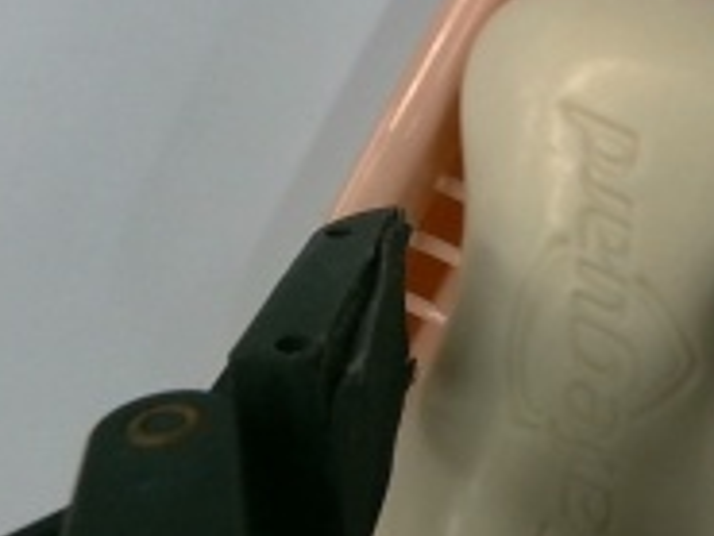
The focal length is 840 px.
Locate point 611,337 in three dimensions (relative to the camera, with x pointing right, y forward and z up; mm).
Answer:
(26, 82, -7)

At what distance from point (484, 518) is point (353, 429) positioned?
2.3 cm

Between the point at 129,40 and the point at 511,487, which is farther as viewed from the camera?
the point at 129,40

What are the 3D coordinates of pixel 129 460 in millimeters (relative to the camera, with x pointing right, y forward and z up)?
(-17, 70, -15)

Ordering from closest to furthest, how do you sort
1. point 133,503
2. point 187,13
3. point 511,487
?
point 133,503
point 511,487
point 187,13

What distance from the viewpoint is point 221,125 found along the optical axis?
0.548 feet

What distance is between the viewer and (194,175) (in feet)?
0.555

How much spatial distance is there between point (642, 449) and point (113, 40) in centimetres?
13.3

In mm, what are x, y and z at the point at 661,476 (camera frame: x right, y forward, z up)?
(32, 84, -22)

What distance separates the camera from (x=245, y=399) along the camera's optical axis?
0.075m

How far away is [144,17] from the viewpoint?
0.171 metres

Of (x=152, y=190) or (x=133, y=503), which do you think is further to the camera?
(x=152, y=190)

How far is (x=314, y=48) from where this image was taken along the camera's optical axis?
0.526 feet

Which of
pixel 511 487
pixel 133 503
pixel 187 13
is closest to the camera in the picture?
pixel 133 503

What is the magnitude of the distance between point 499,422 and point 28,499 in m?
0.125

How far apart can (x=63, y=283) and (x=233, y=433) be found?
11.7cm

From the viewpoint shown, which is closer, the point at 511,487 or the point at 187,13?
the point at 511,487

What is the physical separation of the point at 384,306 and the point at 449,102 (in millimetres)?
52

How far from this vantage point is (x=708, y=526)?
0.282 ft

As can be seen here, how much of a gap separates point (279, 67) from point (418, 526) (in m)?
0.097

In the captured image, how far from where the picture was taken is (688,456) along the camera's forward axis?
0.275 ft

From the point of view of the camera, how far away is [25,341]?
18.2 centimetres

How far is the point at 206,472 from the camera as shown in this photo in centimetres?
6.7
